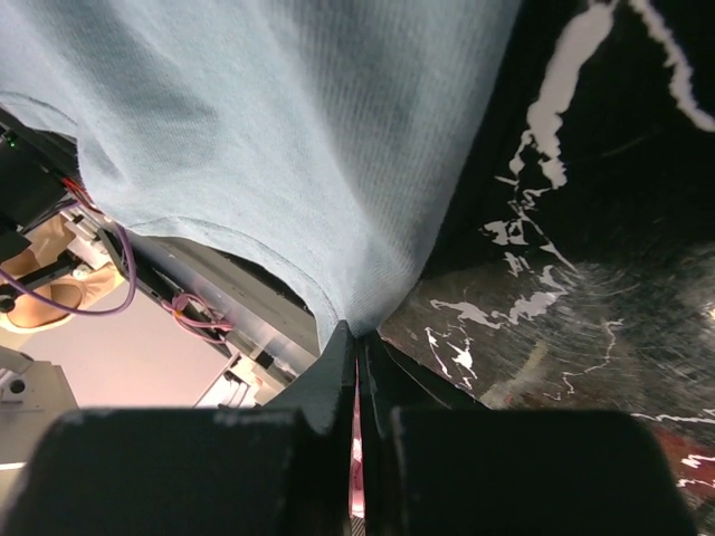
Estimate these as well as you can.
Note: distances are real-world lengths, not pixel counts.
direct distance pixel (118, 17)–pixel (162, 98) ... 1.8 cm.
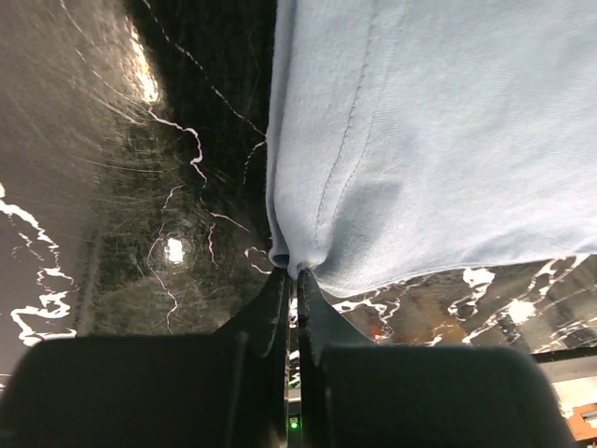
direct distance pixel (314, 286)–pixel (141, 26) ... 8.3 cm.
